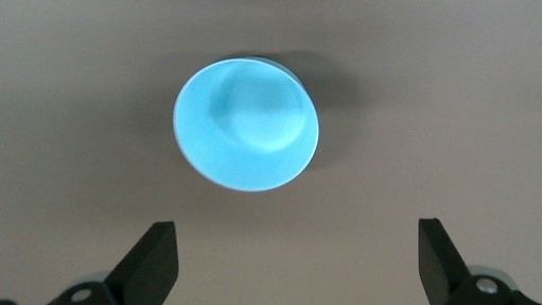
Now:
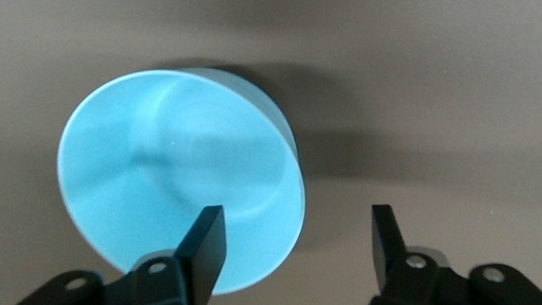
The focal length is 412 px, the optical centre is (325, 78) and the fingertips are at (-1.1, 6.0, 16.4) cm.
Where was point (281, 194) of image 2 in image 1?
[303, 131]
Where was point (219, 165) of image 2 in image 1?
[263, 115]
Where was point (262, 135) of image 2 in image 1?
[289, 93]
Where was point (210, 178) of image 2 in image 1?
[258, 124]
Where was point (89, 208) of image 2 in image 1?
[193, 150]
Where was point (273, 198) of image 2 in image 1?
[297, 133]
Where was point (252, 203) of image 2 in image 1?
[284, 138]
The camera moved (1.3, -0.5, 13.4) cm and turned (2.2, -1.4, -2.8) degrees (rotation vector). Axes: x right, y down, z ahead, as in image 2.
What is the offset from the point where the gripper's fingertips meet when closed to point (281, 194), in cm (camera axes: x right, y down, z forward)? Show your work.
In image 1: (303, 131)
Lens distortion: small
Corrected for the turn = (303, 131) rotated by (-2.2, 1.4, 2.8) degrees = (310, 146)
Parallax in y = 146 − 194 = -48 px
Pixels from centre = 146 − 78 = 68 px
Depth = (focal length × move down − pixels from centre × move ahead) ÷ parallax = (412 × (-0.5) − 68 × 13.4) ÷ (-48) = (-206 − 911.2) ÷ (-48) = -1117.2 ÷ (-48) = 23.3 cm
Right of the camera = (x − centre x) × depth ÷ focal length = (281 − 325) × 23.3 ÷ 412 = -2.5 cm
Down from the camera = (y − centre y) × depth ÷ focal length = (194 − 78) × 23.3 ÷ 412 = 6.6 cm
Offset = (right, down, depth) − fingertips = (-2.5, 6.6, 23.3) − (-1.1, 6.0, 16.4) = (-1.4, 0.6, 6.9) cm
Between the fingers? no
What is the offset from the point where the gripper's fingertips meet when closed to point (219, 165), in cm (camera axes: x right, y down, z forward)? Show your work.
In image 1: (263, 115)
Lens distortion: small
Corrected for the turn = (263, 115) rotated by (-2.2, 1.4, 2.8) degrees = (271, 128)
Parallax in x = 271 − 219 = 52 px
Pixels from centre = 271 − 325 = -54 px
Depth = (focal length × move right − pixels from centre × move ahead) ÷ parallax = (412 × 1.3 − (-54) × 13.4) ÷ 52 = (535.6 − (-723.6)) ÷ 52 = 1259.2 ÷ 52 = 24.2 cm
Right of the camera = (x − centre x) × depth ÷ focal length = (219 − 325) × 24.2 ÷ 412 = -6.2 cm
Down from the camera = (y − centre y) × depth ÷ focal length = (165 − 78) × 24.2 ÷ 412 = 5.1 cm
Offset = (right, down, depth) − fingertips = (-6.2, 5.1, 24.2) − (-1.1, 6.0, 16.4) = (-5.1, -0.9, 7.8) cm
Between the fingers? no
